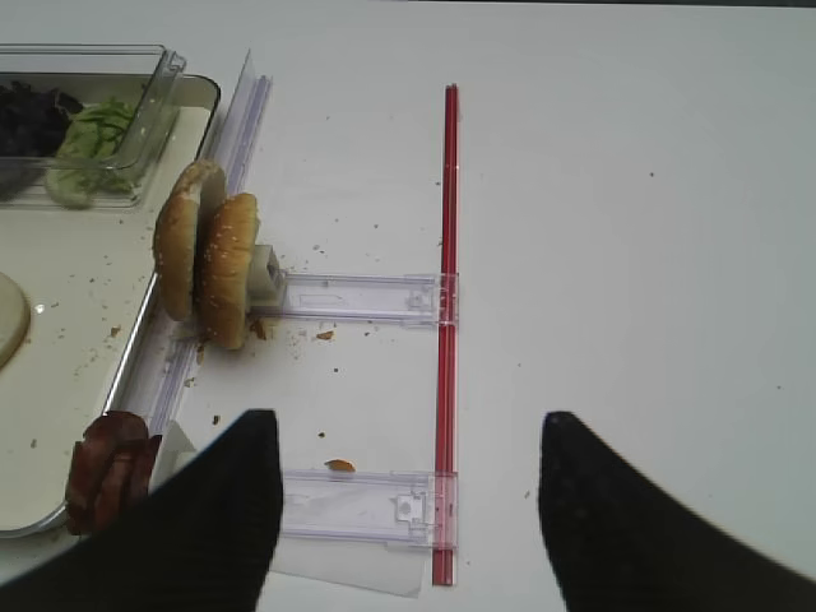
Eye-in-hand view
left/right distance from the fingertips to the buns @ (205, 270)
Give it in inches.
Just about 4.3 in to the left.

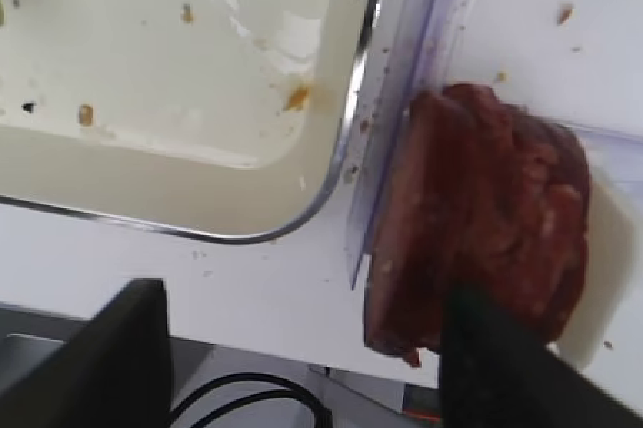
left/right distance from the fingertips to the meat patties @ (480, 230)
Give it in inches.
Just about 1.4 in to the right.

